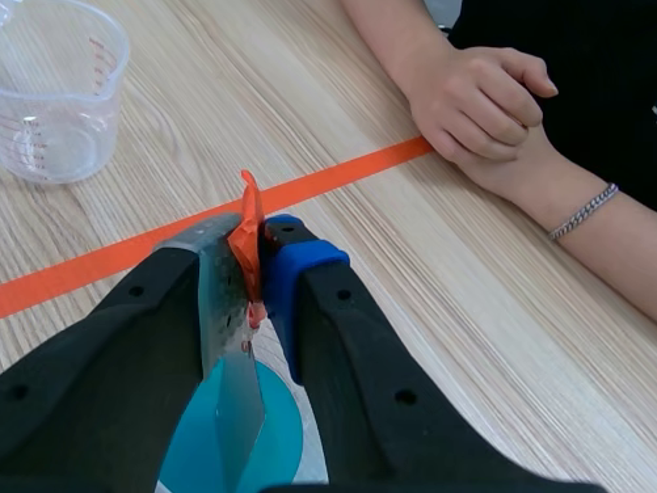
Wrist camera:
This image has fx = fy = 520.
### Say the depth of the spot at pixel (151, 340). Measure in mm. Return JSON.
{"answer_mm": 84}

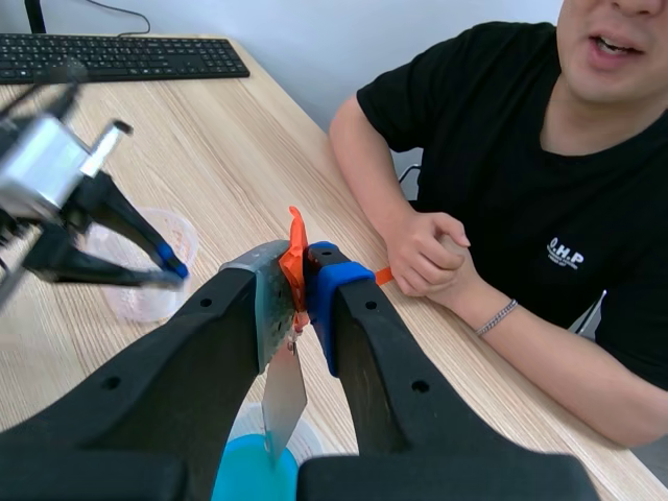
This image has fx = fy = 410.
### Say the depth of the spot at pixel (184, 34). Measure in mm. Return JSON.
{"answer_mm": 836}

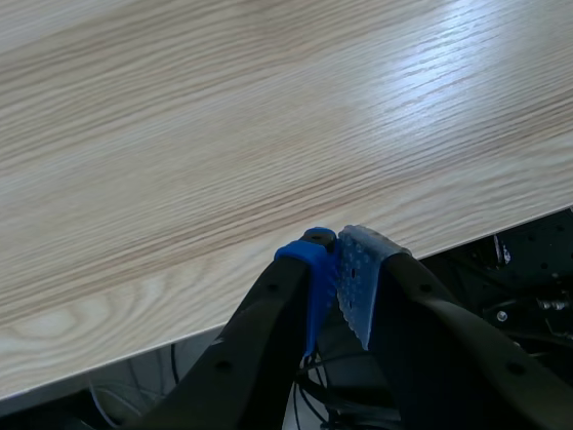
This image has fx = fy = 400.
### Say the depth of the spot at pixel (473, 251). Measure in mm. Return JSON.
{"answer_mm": 387}

